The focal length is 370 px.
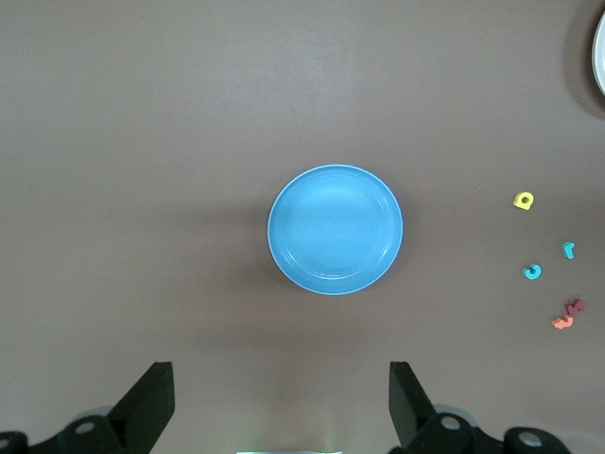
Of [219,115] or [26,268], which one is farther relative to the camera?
[26,268]

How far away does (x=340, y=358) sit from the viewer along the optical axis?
618mm

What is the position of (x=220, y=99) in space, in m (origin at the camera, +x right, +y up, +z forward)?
(-0.118, 0.182, 0.507)

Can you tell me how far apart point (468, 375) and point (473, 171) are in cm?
35.5

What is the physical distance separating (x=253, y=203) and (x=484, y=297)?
0.402 metres

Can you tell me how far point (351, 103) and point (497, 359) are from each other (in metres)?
0.496

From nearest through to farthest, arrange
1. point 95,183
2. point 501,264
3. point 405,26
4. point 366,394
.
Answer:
point 405,26 → point 95,183 → point 501,264 → point 366,394

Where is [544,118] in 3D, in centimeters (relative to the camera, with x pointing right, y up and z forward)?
(34.7, 16.3, 52.5)

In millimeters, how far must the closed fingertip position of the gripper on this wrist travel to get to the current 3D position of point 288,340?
458

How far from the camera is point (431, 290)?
1.938 ft

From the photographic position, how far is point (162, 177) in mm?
532

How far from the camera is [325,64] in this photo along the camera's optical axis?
0.499 metres

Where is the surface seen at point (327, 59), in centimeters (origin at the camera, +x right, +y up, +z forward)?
(3.0, 23.5, 49.8)

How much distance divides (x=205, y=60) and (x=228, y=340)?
0.426 meters

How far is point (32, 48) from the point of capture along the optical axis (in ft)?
1.585

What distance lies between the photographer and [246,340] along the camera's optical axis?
0.604 metres

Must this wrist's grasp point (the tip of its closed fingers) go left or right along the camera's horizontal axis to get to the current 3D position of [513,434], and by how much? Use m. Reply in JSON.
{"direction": "right", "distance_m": 0.066}

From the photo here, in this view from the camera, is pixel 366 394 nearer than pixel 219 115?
No

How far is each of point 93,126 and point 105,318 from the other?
0.299m

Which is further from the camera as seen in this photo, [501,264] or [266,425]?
[266,425]

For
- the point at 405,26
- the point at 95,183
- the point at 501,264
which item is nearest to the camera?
the point at 405,26

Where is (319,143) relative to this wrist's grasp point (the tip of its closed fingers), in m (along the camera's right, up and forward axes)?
(0.030, 0.188, 0.362)

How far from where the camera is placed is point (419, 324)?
606 mm

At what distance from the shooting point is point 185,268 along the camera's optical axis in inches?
22.38

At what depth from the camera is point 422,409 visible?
11.4 centimetres

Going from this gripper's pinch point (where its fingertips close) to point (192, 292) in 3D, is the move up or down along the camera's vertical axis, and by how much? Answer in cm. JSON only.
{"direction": "down", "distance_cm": 3.5}

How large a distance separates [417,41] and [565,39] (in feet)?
0.673
